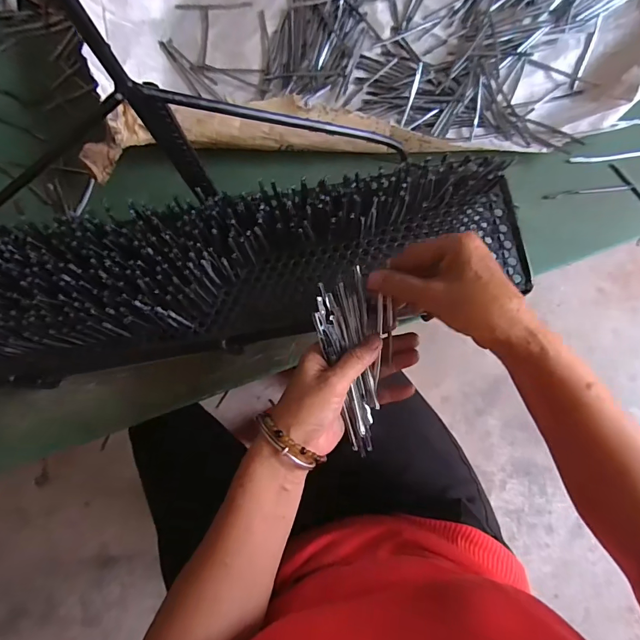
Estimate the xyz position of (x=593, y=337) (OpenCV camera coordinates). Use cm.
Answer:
(74.4, 4.7, 106.9)

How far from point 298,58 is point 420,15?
17.8 cm

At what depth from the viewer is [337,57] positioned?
0.517 m

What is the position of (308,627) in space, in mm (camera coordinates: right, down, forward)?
(-8, 209, 268)

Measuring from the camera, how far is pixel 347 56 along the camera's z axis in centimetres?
51.8

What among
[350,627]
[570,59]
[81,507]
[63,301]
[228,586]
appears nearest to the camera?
[350,627]

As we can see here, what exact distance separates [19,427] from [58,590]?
0.845 m

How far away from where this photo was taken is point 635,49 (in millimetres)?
481

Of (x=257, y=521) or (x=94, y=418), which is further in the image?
(x=94, y=418)

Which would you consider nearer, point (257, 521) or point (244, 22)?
point (257, 521)

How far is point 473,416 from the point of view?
3.362 ft

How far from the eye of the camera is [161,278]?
13.70 inches

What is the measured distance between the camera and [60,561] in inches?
40.12

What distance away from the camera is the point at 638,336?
3.475 feet

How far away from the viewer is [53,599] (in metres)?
1.001

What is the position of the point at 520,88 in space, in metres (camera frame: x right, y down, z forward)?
(0.255, -0.295, 0.501)

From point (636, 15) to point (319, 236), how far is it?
1.688 ft

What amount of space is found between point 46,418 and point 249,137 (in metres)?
0.409

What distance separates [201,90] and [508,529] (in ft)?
3.776

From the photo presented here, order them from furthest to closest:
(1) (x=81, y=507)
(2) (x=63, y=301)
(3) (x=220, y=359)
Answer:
(1) (x=81, y=507) → (3) (x=220, y=359) → (2) (x=63, y=301)

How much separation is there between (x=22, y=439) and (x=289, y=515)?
1.152 feet

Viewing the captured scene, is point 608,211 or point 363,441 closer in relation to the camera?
point 363,441

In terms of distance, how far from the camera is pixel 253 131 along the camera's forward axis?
462 millimetres
